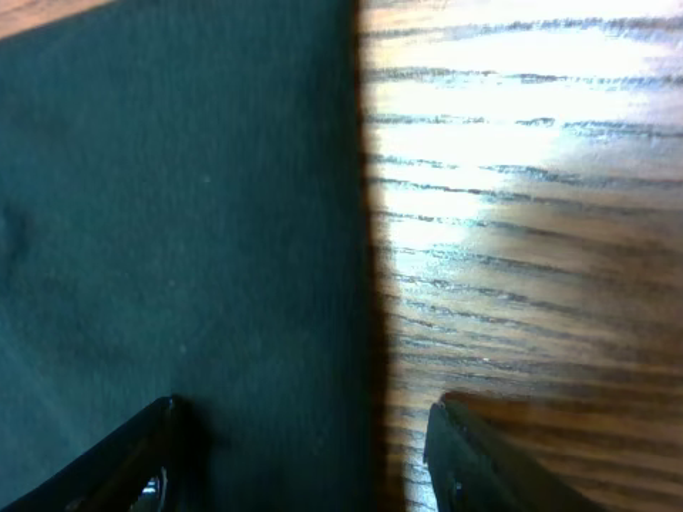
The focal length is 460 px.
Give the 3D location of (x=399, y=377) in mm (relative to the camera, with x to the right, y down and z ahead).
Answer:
(13, 27, 105)

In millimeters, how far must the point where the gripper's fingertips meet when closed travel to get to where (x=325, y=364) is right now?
13

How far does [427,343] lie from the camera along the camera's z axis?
102 millimetres

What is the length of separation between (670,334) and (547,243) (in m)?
0.03

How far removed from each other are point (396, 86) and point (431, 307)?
4.8 centimetres

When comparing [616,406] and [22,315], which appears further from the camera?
[22,315]

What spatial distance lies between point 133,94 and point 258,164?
0.127ft

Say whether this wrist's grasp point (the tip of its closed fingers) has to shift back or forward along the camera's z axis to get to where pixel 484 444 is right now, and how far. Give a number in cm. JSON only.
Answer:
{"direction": "back", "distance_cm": 2.1}

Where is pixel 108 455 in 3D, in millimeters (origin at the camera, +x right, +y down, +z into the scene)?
(-34, 29, 65)

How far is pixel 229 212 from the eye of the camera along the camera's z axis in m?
0.10

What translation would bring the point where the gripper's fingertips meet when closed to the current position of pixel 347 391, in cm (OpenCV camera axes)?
(0.9, -0.5, 0.6)

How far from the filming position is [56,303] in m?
0.12

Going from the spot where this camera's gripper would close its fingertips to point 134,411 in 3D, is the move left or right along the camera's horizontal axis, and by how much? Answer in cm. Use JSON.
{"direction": "left", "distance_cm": 4.5}

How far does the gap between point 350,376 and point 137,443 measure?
0.05 meters

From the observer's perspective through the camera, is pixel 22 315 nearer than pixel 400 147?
No

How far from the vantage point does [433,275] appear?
0.330ft

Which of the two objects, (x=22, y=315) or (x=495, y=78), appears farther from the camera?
(x=22, y=315)

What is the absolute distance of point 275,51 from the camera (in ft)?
0.32

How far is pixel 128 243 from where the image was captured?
0.366 ft

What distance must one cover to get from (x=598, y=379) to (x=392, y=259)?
4.6cm

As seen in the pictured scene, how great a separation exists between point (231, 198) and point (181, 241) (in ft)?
0.06

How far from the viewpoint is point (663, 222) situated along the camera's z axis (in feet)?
0.28

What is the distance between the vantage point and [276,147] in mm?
99

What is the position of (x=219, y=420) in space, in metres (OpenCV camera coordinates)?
(-0.028, 0.038, 0.104)

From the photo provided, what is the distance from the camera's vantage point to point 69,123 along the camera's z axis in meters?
0.12
